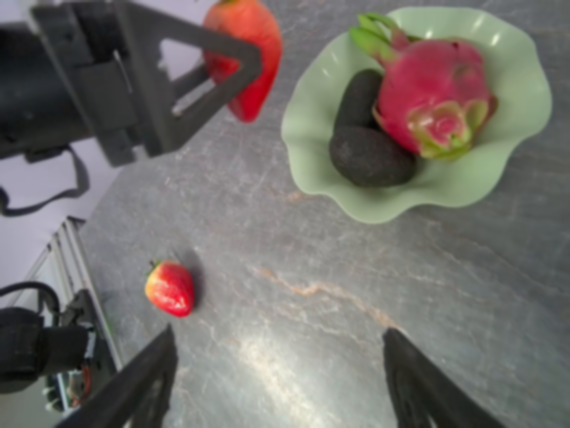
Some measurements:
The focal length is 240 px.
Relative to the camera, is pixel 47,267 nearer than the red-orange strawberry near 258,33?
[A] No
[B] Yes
A
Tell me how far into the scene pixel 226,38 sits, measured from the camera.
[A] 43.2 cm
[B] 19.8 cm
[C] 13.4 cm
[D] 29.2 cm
C
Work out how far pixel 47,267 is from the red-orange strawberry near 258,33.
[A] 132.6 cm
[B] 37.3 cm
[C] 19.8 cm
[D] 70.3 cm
D
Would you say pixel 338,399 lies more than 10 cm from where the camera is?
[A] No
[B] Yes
B
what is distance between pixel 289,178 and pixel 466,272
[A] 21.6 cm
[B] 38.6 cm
A
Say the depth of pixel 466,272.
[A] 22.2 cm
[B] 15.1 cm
A
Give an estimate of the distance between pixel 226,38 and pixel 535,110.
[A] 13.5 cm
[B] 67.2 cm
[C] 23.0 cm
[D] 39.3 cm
C
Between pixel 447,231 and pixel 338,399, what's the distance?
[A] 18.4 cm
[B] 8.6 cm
A
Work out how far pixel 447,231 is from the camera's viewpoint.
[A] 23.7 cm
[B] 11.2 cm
A
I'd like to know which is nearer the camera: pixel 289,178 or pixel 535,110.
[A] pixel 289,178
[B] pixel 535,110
B
